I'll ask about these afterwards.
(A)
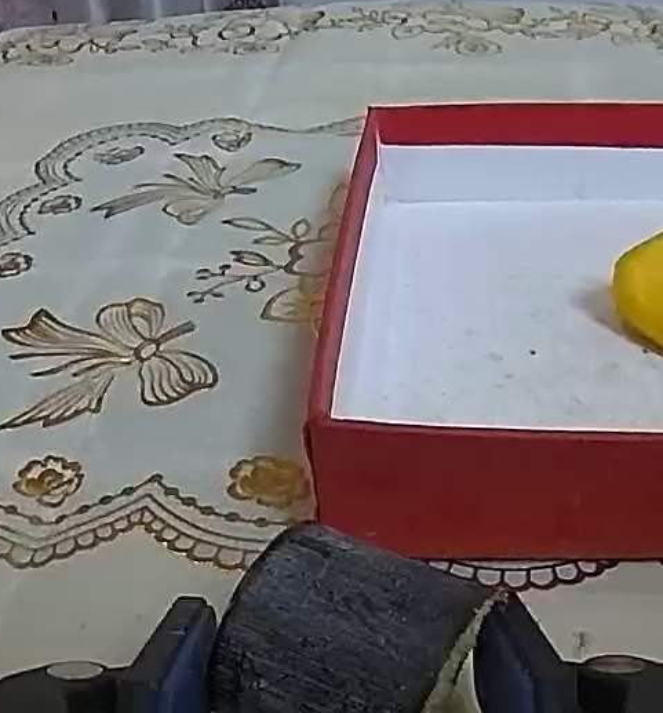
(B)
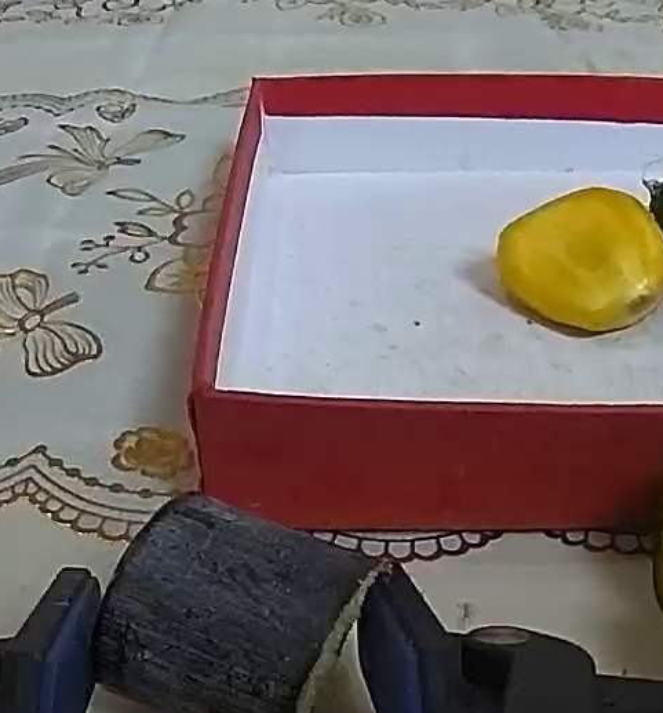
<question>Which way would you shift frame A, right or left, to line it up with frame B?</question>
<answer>left</answer>
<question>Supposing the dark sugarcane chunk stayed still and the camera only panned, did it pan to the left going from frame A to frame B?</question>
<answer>no</answer>
